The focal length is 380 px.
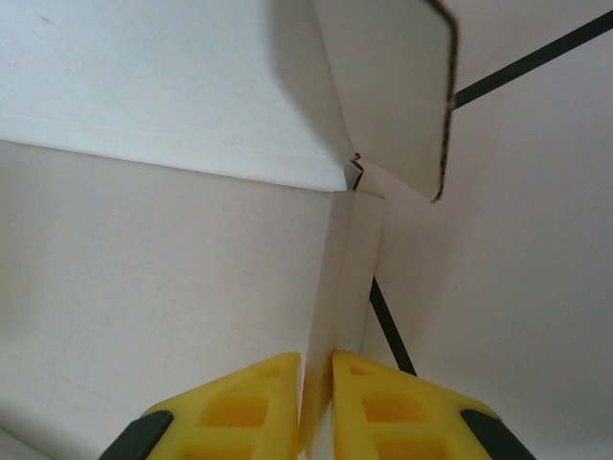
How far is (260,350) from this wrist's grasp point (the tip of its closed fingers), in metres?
0.036

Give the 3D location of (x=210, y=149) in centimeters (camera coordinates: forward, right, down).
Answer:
(13.2, -3.3, -2.9)

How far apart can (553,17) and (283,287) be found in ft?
0.338

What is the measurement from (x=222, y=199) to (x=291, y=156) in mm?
29

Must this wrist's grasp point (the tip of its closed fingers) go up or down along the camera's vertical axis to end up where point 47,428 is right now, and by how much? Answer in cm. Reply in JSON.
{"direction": "down", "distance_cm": 4.7}

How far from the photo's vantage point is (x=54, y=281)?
15.2 centimetres

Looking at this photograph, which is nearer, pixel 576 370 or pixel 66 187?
pixel 576 370

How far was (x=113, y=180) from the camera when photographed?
144mm

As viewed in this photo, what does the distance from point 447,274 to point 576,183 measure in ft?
0.123

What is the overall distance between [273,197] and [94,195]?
7.4cm

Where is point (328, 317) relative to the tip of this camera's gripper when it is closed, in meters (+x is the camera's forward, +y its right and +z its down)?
(0.002, 0.003, -0.014)

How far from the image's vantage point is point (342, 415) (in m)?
0.063

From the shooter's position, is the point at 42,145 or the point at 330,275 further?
the point at 42,145

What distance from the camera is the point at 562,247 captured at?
0.092 m

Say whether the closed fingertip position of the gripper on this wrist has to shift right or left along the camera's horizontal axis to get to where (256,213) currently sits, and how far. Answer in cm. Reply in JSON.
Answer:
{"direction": "left", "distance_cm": 1.9}

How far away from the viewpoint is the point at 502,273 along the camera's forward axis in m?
0.097

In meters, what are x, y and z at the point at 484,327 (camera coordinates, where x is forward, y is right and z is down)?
(0.099, 0.047, 0.024)

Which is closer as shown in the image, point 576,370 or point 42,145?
point 576,370

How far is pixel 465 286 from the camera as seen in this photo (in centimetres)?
10.0

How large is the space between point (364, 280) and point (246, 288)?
4.3cm

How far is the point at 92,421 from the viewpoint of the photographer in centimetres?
14.6

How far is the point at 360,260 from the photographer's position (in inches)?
4.04

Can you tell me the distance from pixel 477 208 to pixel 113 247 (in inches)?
4.99

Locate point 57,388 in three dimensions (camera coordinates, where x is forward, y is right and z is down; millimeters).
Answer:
(153, -101, 63)

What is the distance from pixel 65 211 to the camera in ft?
0.491
